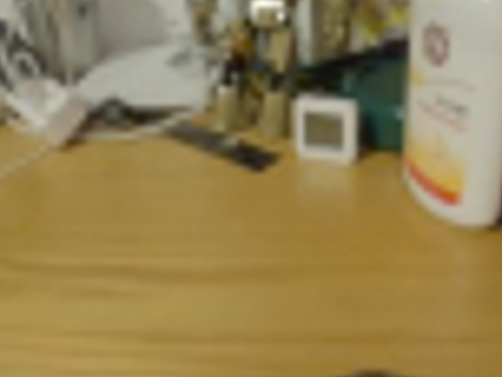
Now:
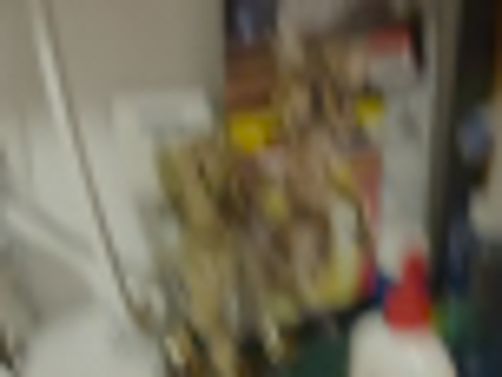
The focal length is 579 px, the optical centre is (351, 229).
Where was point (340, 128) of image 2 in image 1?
out of view
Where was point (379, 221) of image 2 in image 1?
out of view
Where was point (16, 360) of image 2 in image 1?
[70, 79]
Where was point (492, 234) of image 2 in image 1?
out of view
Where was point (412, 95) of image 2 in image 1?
out of view
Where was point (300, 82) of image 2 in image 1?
out of view
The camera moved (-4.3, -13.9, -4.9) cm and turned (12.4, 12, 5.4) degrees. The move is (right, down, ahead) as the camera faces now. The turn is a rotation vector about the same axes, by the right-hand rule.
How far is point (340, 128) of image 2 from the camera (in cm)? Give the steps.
Same point in image 1: out of view, so can't triangulate
Depth ≈ 50.9 cm
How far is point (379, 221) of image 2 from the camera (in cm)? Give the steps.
Same point in image 1: out of view, so can't triangulate
Depth ≈ 55.7 cm
